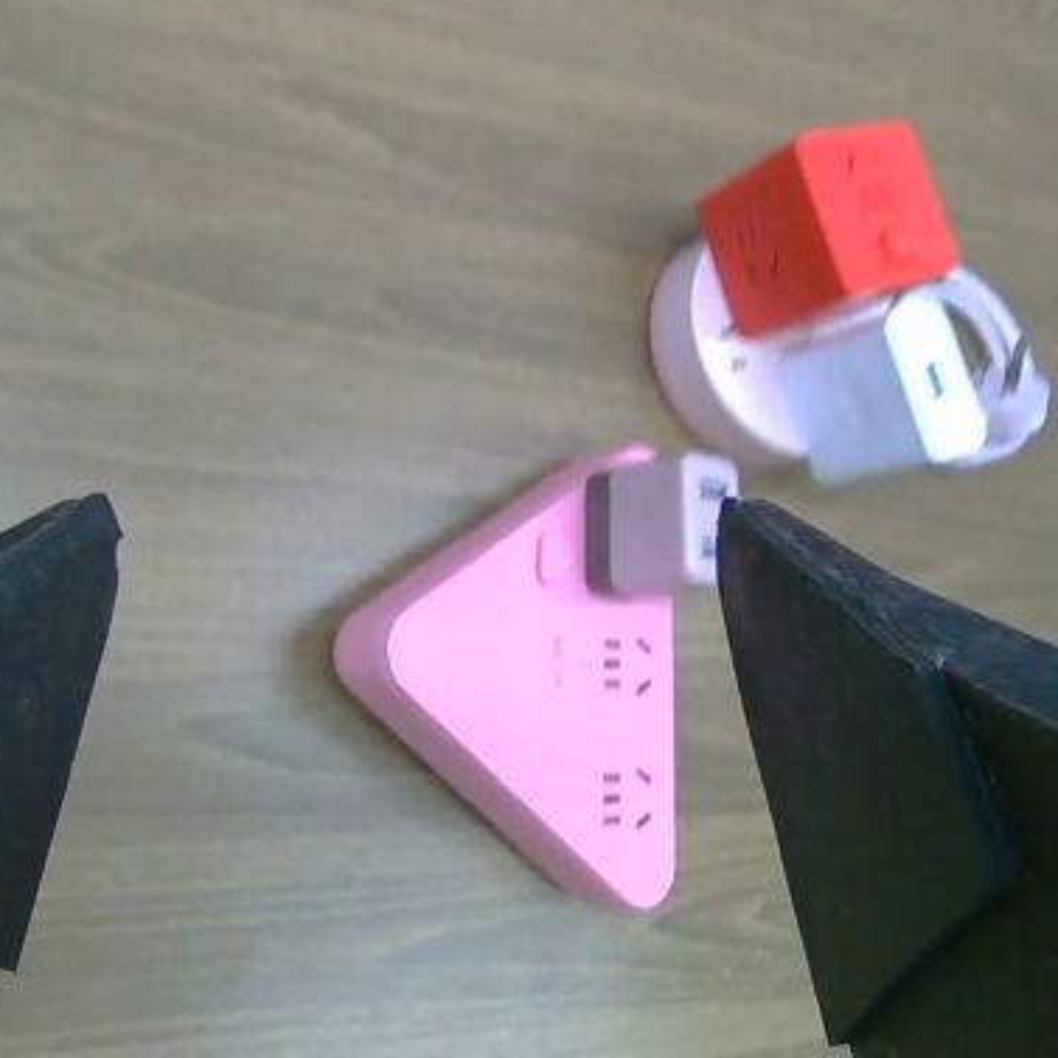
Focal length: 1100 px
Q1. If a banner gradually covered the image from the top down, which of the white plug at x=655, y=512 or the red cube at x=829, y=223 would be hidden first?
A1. The red cube

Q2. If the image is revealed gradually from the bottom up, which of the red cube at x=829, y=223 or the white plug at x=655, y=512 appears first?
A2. The white plug

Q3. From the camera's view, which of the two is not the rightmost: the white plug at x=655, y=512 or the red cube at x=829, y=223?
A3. The white plug

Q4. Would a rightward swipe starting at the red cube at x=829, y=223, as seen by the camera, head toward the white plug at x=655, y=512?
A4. No

